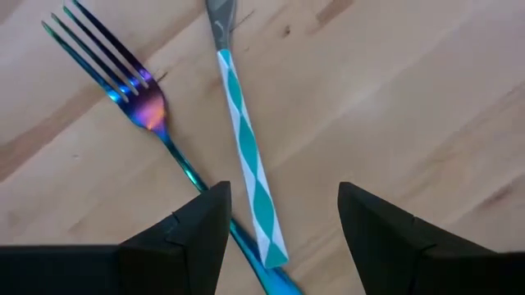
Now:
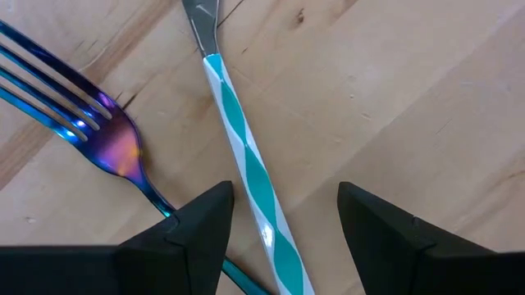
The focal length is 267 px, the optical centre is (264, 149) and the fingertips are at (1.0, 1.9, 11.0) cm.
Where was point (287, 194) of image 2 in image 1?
[269, 156]
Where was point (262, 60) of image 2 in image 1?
[258, 57]
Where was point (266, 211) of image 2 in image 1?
[252, 165]
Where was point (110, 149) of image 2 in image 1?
[144, 110]
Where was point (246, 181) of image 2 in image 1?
[239, 143]
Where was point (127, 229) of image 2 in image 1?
[149, 170]
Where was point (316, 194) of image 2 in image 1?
[291, 159]
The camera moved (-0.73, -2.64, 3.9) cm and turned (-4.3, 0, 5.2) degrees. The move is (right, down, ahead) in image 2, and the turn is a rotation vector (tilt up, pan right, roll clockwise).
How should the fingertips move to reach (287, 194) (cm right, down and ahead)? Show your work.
Same point in image 1: (269, 156)
Lens distortion: small
Without the rotation = (269, 156) rotated by (4.3, 0, -5.2) degrees = (269, 135)
Shift in y = 135 - 194 = -59 px
Pixels from centre = 135 - 149 = -14 px
Depth = (focal length * move down - pixels from centre * move ahead) / shift = (267 * (-2.64) - (-14) * 3.9) / (-59) = (-704.88 - (-54.6)) / (-59) = -650.28 / (-59) = 11.0 cm
Right of the camera = (x - centre x) * depth / focal length = (287 - 264) * 11.0 / 267 = 0.9 cm
Down from the camera = (y - centre y) * depth / focal length = (194 - 149) * 11.0 / 267 = 1.9 cm
Offset = (right, down, depth) - fingertips = (0.9, 1.9, 11.0) - (1.0, 1.9, 11.0) = (-0.1, 0.0, 0.0) cm
Between the fingers? yes
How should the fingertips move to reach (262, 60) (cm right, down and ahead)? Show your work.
Same point in image 1: (258, 57)
Lens distortion: small
Without the rotation = (258, 57) rotated by (4.3, 0, -5.2) degrees = (248, 35)
Shift in y = 35 - 60 = -25 px
Pixels from centre = 35 - 149 = -114 px
Depth = (focal length * move down - pixels from centre * move ahead) / shift = (267 * (-2.64) - (-114) * 3.9) / (-25) = (-704.88 - (-444.6)) / (-25) = -260.28 / (-25) = 10.4 cm
Right of the camera = (x - centre x) * depth / focal length = (262 - 264) * 10.4 / 267 = -0.1 cm
Down from the camera = (y - centre y) * depth / focal length = (60 - 149) * 10.4 / 267 = -3.5 cm
Offset = (right, down, depth) - fingertips = (-0.1, -3.5, 10.4) - (1.0, 1.9, 11.0) = (-1.1, -5.4, -0.6) cm
Between the fingers? no
